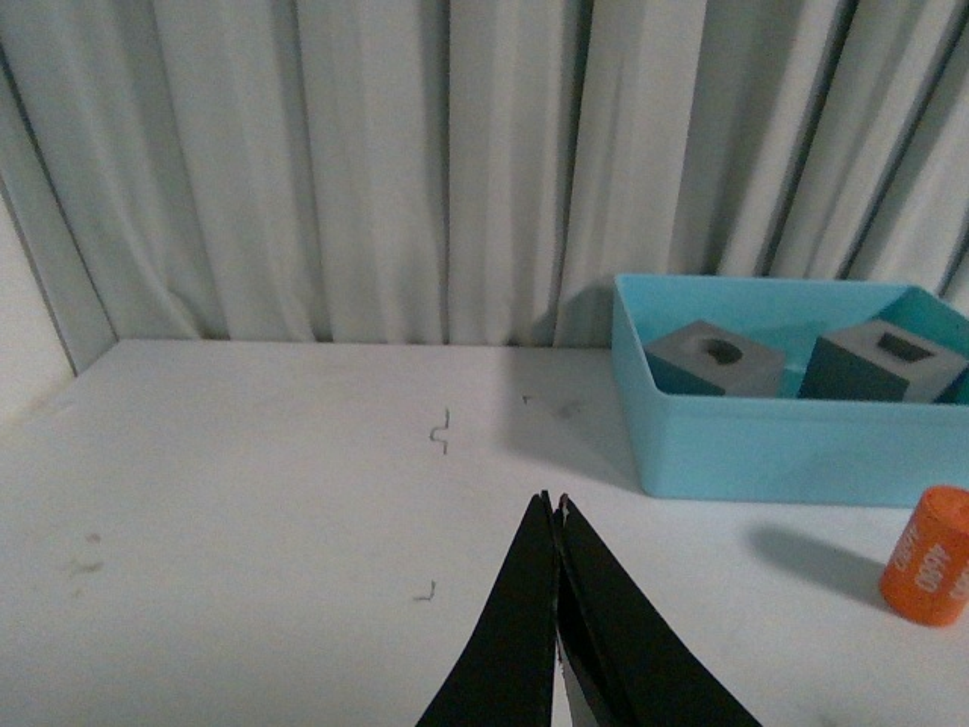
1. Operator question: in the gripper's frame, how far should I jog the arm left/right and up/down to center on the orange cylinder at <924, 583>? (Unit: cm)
26.7 cm to the right; 23.3 cm down
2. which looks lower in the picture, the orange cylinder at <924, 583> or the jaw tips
the orange cylinder at <924, 583>
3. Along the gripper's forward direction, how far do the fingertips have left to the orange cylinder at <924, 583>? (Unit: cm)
about 18.1 cm
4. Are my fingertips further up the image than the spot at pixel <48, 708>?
yes
